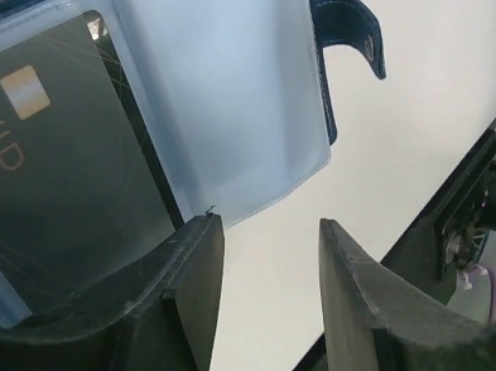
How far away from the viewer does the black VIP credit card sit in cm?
12.2 cm

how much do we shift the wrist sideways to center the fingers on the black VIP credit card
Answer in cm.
Left 5.8 cm

